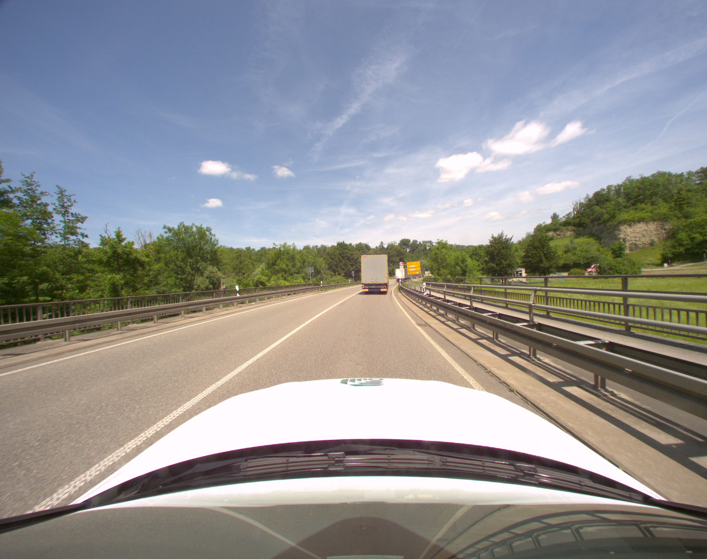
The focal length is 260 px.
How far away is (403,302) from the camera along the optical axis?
16731 millimetres

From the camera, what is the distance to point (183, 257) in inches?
1691

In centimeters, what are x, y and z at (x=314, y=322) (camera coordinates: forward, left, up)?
(956, 160, -159)

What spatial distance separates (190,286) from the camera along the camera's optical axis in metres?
45.2

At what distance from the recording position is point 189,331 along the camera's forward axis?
801cm

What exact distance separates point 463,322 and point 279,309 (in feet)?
29.9

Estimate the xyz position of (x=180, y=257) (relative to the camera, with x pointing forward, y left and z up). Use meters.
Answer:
(42.68, 28.63, 3.31)

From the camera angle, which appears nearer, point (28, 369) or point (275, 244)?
point (28, 369)

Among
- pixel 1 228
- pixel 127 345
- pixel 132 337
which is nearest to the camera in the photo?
pixel 127 345

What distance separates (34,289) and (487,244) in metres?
75.9

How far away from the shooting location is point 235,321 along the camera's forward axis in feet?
33.0

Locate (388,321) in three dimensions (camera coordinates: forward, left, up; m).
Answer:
(9.42, -1.05, -1.53)

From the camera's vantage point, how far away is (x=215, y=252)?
1961 inches

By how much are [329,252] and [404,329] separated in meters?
60.4

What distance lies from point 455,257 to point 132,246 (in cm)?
2797

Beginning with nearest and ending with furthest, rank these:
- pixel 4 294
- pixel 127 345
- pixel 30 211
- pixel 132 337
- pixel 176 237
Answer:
pixel 127 345
pixel 132 337
pixel 4 294
pixel 30 211
pixel 176 237

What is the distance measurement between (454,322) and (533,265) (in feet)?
240

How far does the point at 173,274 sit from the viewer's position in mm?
41802

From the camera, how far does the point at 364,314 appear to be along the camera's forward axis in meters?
11.3

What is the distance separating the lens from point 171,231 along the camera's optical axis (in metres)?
43.5

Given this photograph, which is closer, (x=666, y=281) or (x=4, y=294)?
(x=4, y=294)

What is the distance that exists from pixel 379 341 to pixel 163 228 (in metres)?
50.4

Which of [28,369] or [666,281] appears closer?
[28,369]
